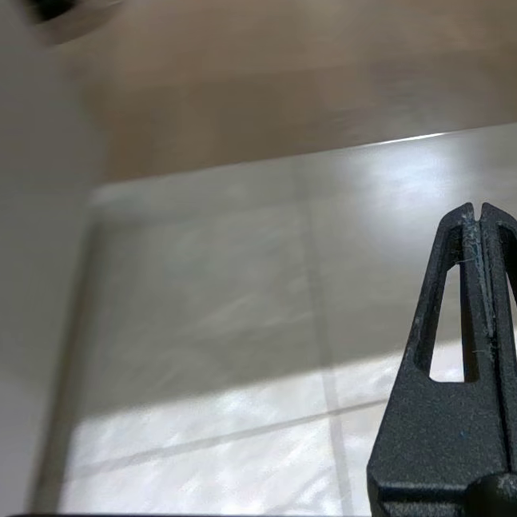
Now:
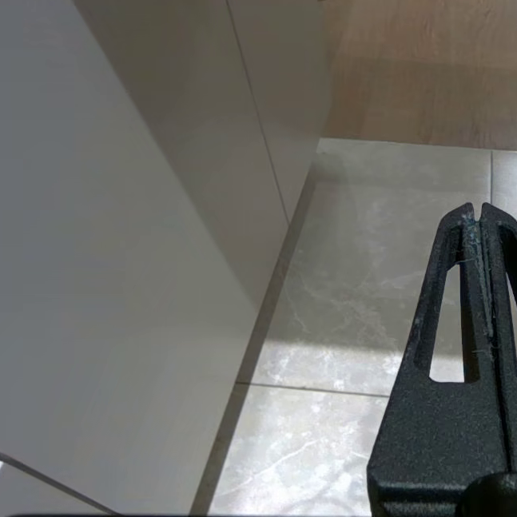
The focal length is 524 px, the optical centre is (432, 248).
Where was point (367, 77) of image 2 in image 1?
[151, 107]
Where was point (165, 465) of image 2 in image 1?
out of view
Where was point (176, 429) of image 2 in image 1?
out of view
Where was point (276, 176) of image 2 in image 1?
[36, 243]
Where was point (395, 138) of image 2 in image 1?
[193, 166]
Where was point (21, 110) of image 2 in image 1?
out of view
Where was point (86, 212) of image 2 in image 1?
out of view
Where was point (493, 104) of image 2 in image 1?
[291, 108]
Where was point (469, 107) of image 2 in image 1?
[267, 117]
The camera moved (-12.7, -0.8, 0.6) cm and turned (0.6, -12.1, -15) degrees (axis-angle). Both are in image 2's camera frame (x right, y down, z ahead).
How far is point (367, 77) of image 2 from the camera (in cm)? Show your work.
Same point in image 1: (151, 107)
Lens distortion: small
With the camera's turn undone = (151, 107) rotated by (-0.6, 12.1, 15) degrees = (320, 74)
Disparity in x = 320 - 367 = -47 px
Pixels from centre = 320 - 432 = -112 px
Depth = (focal length * move right - pixels from centre * move ahead) / disparity = (524 * (-12.7) - (-112) * 0.6) / (-47) = (-6654.8 - (-67.2)) / (-47) = -6587.6 / (-47) = 140.2 cm
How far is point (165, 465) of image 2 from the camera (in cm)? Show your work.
Same point in image 1: out of view, so can't triangulate
Estimated depth ≈ 55.4 cm
